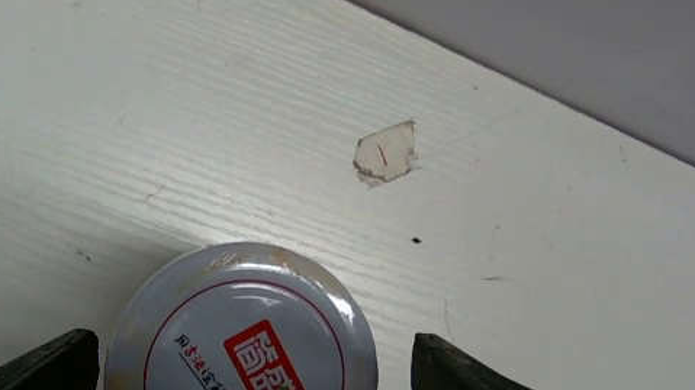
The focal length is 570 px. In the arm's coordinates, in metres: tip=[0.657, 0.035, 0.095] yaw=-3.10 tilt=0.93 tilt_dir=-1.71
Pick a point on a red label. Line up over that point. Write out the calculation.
Red label: pixel (264, 368)
Going straight down, the gripper lands at: (251, 345)
Error right in the picture: about -0.003 m
Error up in the picture: about -0.003 m
Picture right, in the arm's axes = (cos(yaw), sin(yaw)) = (cos(-3.10), sin(-3.10)) = (-0.999, -0.042)
Picture up, in the arm's axes = (-sin(yaw), cos(yaw)) = (0.042, -0.999)
Move = error right * picture right + error up * picture up = -0.003 * (-0.999, -0.042) + (-0.003) * (0.042, -0.999) = (0.003, 0.003) m
Goal = tip + move = (0.657, 0.035) + (0.003, 0.003) = (0.660, 0.038) m
Length of the move = sqrt(0.003^2 + 0.003^2) = 0.004 m
Lined up to begin with (within 0.02 m)? 0.004 < 0.02, so yes
